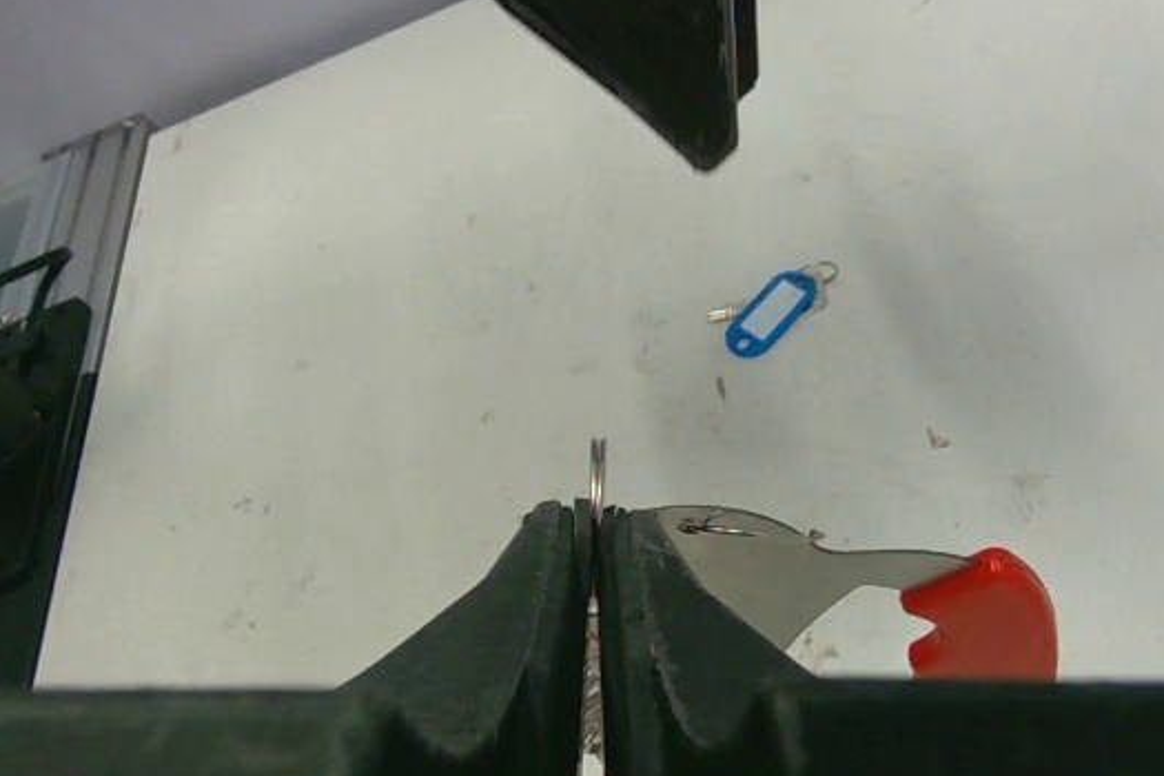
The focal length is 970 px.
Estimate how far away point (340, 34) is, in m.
0.69
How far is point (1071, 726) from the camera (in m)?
0.03
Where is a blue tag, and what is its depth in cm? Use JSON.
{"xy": [779, 307], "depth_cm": 42.6}
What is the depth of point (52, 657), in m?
0.45
